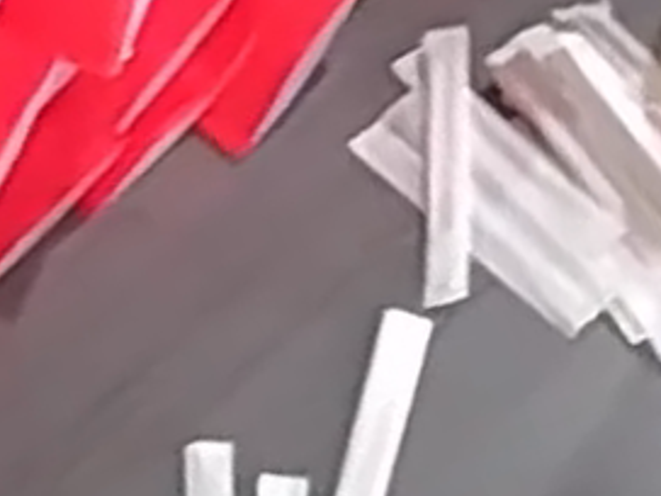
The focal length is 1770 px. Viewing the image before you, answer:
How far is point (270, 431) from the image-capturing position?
49.3cm

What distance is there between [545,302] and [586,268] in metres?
0.02

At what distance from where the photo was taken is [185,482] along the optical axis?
0.49 m

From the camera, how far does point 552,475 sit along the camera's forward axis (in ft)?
1.58

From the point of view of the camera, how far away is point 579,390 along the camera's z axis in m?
0.49

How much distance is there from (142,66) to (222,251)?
2.29 inches

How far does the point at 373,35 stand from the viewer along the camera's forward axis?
21.88 inches

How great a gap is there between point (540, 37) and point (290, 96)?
78mm

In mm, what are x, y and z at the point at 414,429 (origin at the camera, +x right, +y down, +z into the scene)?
(23, 51, 492)

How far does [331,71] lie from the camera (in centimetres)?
55.0

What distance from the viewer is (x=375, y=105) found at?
0.55 meters

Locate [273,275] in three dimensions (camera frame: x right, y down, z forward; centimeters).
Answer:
(-1.7, 0.8, 51.8)

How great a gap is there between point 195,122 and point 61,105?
43mm

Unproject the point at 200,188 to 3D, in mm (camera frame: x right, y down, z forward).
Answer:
(-39, -18, 534)

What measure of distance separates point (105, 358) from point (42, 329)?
2.1 cm

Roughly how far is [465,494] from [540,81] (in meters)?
0.13

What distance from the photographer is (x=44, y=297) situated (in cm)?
51.6

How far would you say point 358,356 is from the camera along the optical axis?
50.2cm
